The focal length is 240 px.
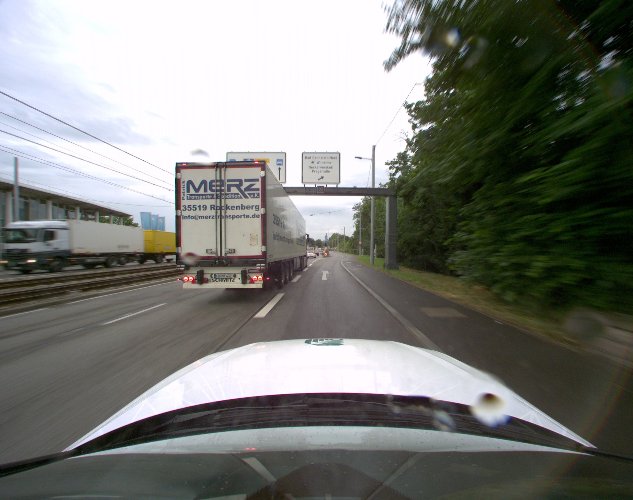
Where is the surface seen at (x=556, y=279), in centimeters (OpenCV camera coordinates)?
(404, 52, 406)

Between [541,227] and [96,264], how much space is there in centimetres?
3097

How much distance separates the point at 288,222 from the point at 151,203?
548 cm

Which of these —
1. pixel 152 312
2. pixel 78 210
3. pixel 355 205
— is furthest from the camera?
pixel 355 205

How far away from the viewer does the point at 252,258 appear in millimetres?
6055

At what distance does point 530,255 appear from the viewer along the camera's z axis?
4.62m

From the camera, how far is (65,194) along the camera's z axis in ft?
104

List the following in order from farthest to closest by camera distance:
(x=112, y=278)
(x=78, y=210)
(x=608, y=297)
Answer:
1. (x=78, y=210)
2. (x=112, y=278)
3. (x=608, y=297)

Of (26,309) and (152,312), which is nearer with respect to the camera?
(152,312)

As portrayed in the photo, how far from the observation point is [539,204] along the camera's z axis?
14.2ft

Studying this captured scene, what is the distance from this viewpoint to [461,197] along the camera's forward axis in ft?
32.0

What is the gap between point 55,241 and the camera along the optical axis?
17.3 meters

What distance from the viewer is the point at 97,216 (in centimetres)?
4104

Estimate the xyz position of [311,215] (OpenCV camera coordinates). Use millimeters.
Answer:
(-2165, -7270, 52374)

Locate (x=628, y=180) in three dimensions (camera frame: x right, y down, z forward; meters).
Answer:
(3.95, -0.87, 3.04)

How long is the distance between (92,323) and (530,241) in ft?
31.9

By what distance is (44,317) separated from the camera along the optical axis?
18.7 ft

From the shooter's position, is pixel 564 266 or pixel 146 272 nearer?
pixel 564 266

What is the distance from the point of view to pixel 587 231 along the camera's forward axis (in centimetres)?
378

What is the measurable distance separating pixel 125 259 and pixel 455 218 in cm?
2870

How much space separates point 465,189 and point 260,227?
7.91 meters

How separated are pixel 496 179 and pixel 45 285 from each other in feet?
58.7
